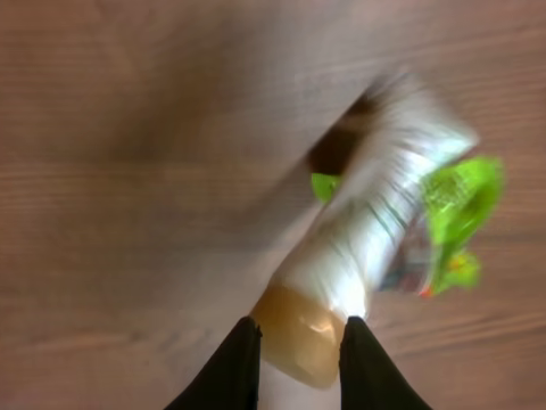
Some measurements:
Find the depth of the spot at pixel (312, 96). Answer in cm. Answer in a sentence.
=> The camera's distance to the spot at pixel (312, 96) comes out to 29.4 cm.
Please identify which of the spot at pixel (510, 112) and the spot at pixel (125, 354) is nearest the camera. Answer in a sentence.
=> Of the spot at pixel (510, 112) and the spot at pixel (125, 354), nearest the camera position is the spot at pixel (510, 112).
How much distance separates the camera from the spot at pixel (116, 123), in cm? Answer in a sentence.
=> The photo places the spot at pixel (116, 123) at a depth of 30.3 cm.
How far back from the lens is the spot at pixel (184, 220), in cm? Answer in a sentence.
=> The photo places the spot at pixel (184, 220) at a depth of 32.7 cm.
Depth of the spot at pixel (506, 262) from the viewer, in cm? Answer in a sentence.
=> The spot at pixel (506, 262) is at a depth of 34.0 cm.
